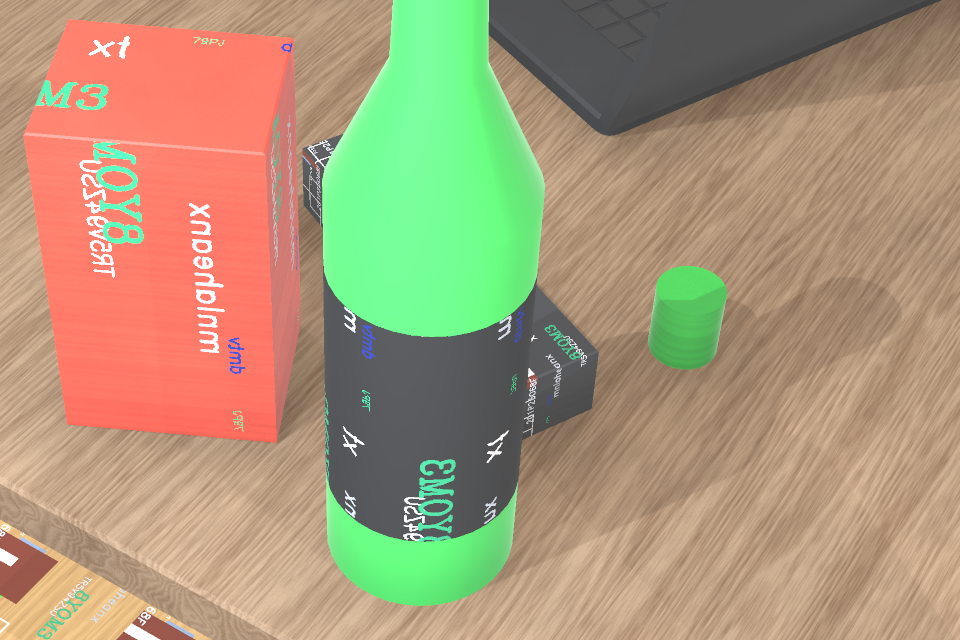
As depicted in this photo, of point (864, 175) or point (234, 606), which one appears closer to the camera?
point (234, 606)

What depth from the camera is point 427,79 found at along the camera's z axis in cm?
60.9

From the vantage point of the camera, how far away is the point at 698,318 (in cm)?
84.0

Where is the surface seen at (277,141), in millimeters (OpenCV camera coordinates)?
(-77, -68, 739)

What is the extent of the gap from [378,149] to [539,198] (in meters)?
0.061

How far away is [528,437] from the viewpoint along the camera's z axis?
0.829 metres

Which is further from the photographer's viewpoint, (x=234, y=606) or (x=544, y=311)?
(x=544, y=311)

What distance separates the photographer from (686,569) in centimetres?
78.2

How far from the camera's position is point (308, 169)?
90.6 centimetres

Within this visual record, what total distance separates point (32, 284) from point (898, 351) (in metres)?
0.395

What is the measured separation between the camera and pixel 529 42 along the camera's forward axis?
39.82 inches

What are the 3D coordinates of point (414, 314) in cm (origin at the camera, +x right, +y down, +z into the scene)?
(-2.2, -0.2, 65.0)

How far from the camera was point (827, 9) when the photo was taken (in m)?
0.987

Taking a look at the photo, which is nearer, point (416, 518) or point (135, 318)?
point (416, 518)

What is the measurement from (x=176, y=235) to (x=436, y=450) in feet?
0.442

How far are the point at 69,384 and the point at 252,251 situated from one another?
0.379ft

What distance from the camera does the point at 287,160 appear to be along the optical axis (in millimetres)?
774
